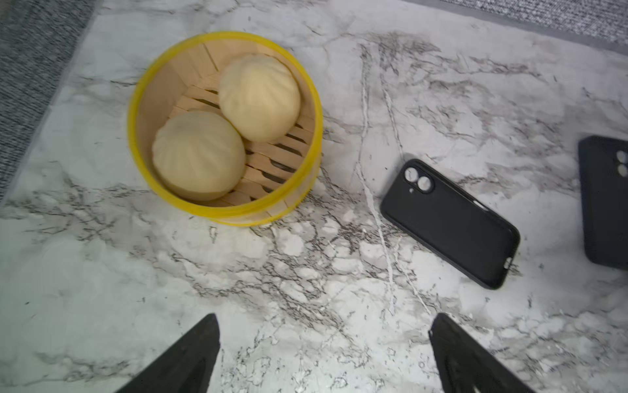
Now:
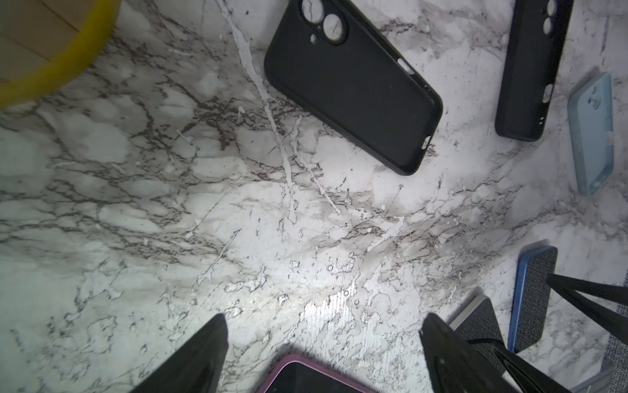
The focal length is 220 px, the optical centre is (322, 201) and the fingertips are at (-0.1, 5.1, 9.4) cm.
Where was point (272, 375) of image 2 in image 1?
out of view
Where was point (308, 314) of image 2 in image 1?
out of view
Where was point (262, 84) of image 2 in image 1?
[378, 216]
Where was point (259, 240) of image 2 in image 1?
[366, 324]
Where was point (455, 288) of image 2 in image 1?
out of view
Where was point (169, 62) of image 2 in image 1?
[330, 205]
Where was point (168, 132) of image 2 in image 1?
[323, 241]
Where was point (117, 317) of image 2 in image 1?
[271, 359]
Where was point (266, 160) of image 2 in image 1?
[376, 264]
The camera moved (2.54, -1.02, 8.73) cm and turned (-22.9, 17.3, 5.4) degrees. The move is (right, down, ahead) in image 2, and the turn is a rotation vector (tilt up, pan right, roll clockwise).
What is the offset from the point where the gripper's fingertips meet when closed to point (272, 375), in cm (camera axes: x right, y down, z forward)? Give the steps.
Match in image 1: out of view, so can't triangulate
Estimated depth ≈ 18.1 cm
Right of the camera ≈ -4.1 cm
Down from the camera ≈ 13.4 cm
Offset = (right, down, depth) - fingertips = (-4.1, 13.4, 18.1) - (-0.1, 5.1, 9.4) = (-4.0, 8.3, 8.7) cm
Would closing now pinch that exact spot? no
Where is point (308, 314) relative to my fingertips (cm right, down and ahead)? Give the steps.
Match in image 1: out of view, so can't triangulate
Estimated depth ≈ 19.3 cm
Right of the camera ≈ -1.2 cm
Down from the camera ≈ 9.3 cm
Offset = (right, down, depth) - fingertips = (-1.2, 9.3, 19.3) - (-0.1, 5.1, 9.4) = (-1.1, 4.2, 9.9) cm
Would closing now pinch that exact spot? no
